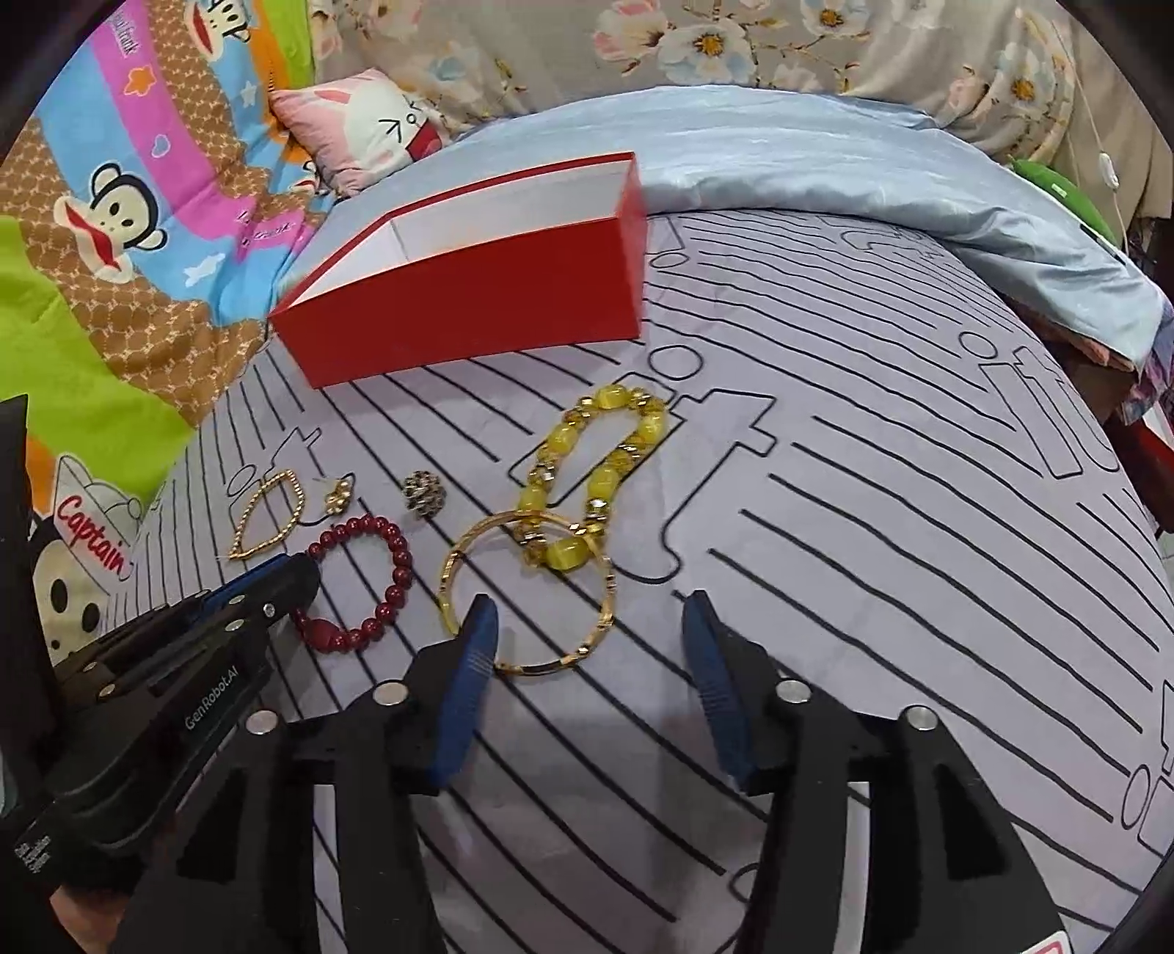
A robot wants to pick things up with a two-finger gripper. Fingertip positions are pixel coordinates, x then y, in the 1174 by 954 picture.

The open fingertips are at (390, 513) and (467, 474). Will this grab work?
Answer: Yes

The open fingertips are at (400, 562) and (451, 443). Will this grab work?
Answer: Yes

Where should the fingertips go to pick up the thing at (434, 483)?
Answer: [[393, 503], [464, 494]]

